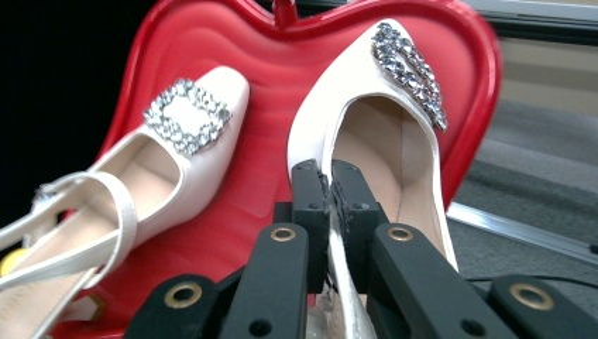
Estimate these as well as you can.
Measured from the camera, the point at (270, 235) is 0.073 m away.
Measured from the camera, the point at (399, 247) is 0.068 m away.
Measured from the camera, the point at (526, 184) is 1.385 m away.
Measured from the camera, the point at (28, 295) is 0.183 m away.
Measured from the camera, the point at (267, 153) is 0.219 m away.
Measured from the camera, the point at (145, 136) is 0.218 m away.
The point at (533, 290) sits 0.057 m from the camera.
